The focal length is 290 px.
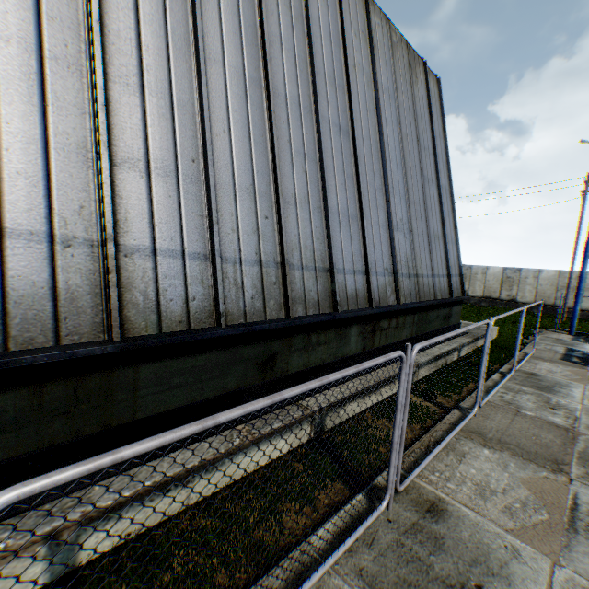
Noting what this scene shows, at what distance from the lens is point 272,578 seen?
2926mm

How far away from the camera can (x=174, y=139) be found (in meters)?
4.39

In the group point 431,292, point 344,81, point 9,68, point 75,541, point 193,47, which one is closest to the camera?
point 75,541

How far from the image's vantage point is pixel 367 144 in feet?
27.2

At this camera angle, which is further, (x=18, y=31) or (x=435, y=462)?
(x=435, y=462)

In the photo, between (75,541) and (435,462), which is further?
(435,462)

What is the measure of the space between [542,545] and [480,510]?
64 cm

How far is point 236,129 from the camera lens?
5.19m

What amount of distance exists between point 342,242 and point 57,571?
6683mm

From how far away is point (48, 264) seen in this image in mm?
3252

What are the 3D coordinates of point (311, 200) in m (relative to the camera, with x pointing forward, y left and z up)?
(6.41, -0.37, 2.05)

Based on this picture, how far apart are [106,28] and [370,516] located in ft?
23.1

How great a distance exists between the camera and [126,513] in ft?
10.4

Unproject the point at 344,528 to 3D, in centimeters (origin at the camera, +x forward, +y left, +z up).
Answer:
(352, -60, -280)

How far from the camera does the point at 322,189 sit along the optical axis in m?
6.69

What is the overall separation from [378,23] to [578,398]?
1255cm

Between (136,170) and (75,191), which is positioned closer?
(75,191)

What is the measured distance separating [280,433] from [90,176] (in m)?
4.43

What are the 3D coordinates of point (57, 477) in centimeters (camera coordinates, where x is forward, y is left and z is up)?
(125, 101, -78)

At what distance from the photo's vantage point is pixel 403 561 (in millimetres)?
3176

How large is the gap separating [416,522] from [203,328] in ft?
12.4

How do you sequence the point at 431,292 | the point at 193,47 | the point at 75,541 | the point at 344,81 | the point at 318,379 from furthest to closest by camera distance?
1. the point at 431,292
2. the point at 344,81
3. the point at 193,47
4. the point at 75,541
5. the point at 318,379

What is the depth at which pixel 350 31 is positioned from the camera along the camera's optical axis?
8203 mm
